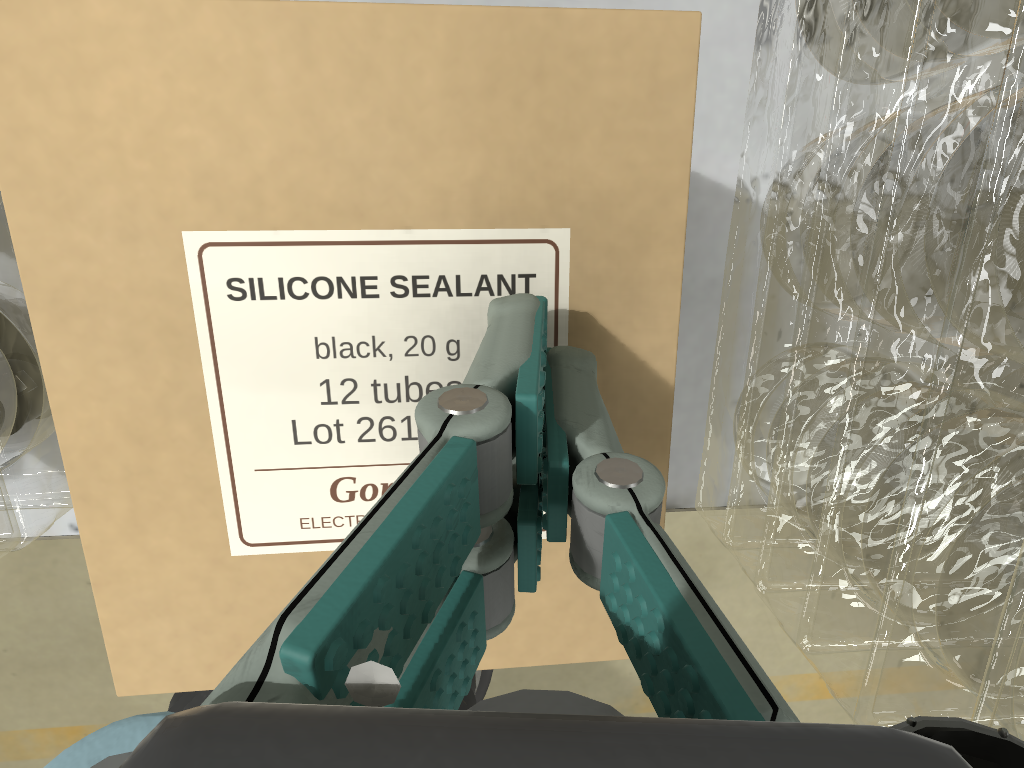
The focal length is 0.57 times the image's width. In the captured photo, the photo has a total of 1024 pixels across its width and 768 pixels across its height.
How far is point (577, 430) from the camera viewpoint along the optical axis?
4.22 inches

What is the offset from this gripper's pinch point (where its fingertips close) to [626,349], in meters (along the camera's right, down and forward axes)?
(0.023, -0.015, 0.024)

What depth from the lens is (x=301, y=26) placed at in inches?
5.09

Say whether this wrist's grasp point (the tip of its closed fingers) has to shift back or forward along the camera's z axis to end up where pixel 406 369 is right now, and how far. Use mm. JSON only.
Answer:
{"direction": "forward", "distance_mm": 20}

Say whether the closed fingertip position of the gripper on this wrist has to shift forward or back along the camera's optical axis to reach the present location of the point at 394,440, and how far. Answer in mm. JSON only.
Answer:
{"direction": "forward", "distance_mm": 25}

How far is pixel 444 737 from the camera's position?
0.021 m

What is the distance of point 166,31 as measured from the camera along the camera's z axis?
0.418ft

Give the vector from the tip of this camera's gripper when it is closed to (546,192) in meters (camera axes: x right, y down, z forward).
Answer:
(0.002, -0.053, 0.011)

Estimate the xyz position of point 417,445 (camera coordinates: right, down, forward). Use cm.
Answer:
(-2.5, 1.6, 15.8)

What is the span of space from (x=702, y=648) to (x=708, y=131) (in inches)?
10.84

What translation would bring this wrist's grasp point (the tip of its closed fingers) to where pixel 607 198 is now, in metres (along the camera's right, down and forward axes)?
(0.017, -0.052, 0.013)

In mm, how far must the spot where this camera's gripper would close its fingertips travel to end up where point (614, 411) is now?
35

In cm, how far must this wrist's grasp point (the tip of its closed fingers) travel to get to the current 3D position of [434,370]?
3.5

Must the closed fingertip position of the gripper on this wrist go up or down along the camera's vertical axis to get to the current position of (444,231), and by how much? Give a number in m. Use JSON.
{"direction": "up", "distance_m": 0.043}

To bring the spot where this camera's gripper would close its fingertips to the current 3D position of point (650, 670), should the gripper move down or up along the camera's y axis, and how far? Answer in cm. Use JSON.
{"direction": "down", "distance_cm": 3.1}

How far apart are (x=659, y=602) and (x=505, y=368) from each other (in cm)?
4.5

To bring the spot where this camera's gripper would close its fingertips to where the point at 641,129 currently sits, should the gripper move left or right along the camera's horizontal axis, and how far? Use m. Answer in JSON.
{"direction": "right", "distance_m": 0.024}

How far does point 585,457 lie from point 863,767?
0.084m

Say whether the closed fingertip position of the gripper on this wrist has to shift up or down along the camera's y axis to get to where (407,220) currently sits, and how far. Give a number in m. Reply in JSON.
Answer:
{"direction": "up", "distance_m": 0.046}

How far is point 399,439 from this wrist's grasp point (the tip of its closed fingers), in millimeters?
45
